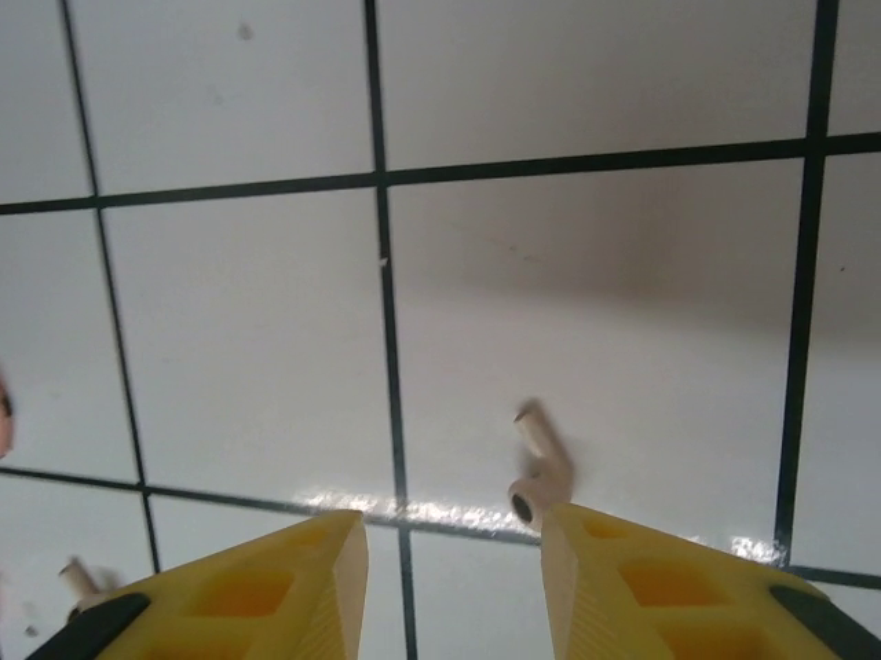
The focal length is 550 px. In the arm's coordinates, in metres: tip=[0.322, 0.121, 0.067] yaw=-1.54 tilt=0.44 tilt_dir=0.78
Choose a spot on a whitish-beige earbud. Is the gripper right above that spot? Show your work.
Whitish-beige earbud: at (548, 481)
Spot straight below the gripper: (514, 432)
Offset right in the image ~ 0.010 m
Offset up in the image ~ -0.011 m
Image right, in the arm's axes = (cos(yaw), sin(yaw)) = (cos(-1.54), sin(-1.54)) = (0.031, -1.000)
Image up, in the arm's axes = (-sin(yaw), cos(yaw)) = (1.000, 0.031)
Move = offset right * image right + offset up * image up = 0.010 * (0.031, -1.000) + (-0.011) * (1.000, 0.031) = (-0.011, -0.010) m
New position = tip + move = (0.322, 0.121) + (-0.011, -0.010) = (0.311, 0.111) m
Distance to move = sqrt((-0.011)**2 + (-0.010)**2) = 0.015 m
Lined up (within 0.02 m)? 0.015 < 0.02, so yes
